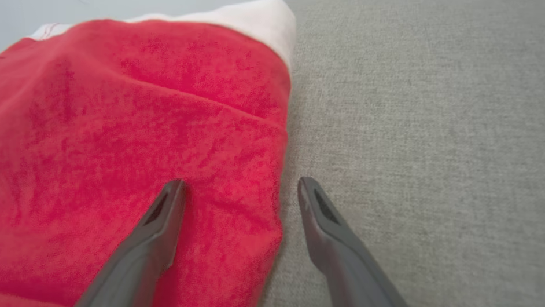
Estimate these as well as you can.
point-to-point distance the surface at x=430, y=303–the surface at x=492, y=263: 2.3 cm
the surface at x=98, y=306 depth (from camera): 5.8 cm
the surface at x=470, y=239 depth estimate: 9.4 cm
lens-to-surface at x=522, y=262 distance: 8.6 cm
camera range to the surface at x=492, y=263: 8.7 cm
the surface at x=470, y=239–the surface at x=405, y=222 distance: 1.9 cm
